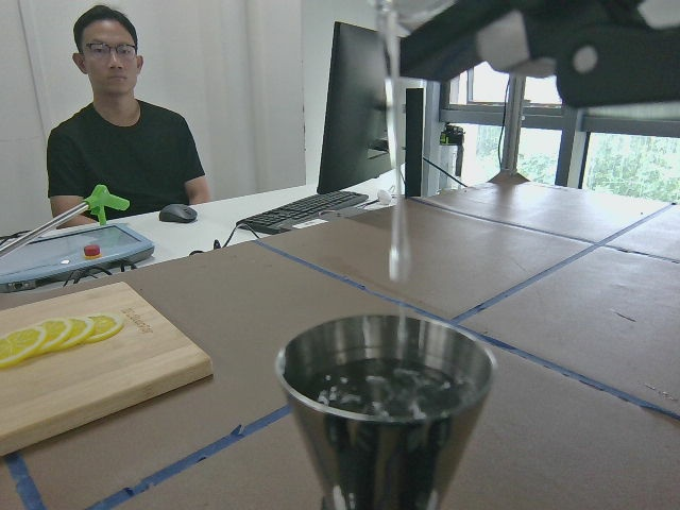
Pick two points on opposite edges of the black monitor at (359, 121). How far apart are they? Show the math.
Physical span ≈ 31.0 cm
Edge pixels: (353, 184), (369, 30)
Apparent span = sqrt((369 - 353)^2 + (184 - 30)^2) = 155 px
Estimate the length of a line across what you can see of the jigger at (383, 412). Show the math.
Physical span ≈ 4.6 cm
Edge pixels: (292, 412), (478, 412)
Apparent span = 478 - 292 = 186 px
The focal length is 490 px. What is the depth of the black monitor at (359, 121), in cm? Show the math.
Depth = focal length * physical span / apparent span = 490 * 31.0 / 155 = 98.0 cm
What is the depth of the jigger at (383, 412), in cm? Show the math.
Depth = focal length * physical span / apparent span = 490 * 4.6 / 186 = 12.1 cm
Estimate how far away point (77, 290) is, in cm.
61.9
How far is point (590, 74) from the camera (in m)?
0.09
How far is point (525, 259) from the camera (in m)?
0.73
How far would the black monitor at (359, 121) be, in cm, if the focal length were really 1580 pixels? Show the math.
Depth = focal length * physical span / apparent span = 1580 * 31.0 / 155 = 316.0 cm
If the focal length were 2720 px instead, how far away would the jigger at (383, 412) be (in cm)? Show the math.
Depth = focal length * physical span / apparent span = 2720 * 4.6 / 186 = 67.3 cm
